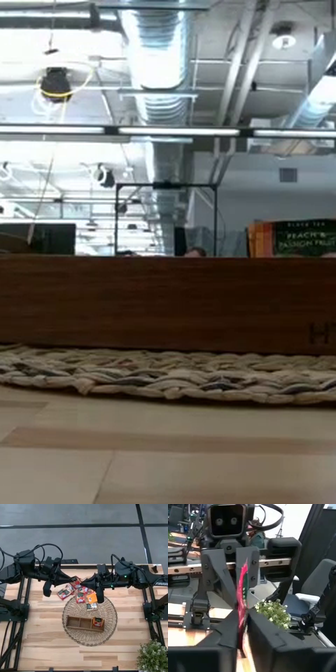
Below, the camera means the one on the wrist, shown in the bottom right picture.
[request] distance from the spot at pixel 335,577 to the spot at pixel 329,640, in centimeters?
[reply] 181.3 cm
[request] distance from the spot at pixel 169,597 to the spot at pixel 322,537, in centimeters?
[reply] 256.0 cm
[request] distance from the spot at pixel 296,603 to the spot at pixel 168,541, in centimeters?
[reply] 168.9 cm
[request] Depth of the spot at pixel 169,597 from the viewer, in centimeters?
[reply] 194.6 cm
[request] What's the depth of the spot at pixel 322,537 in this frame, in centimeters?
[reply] 271.5 cm
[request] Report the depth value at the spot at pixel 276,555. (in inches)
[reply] 8.8 in
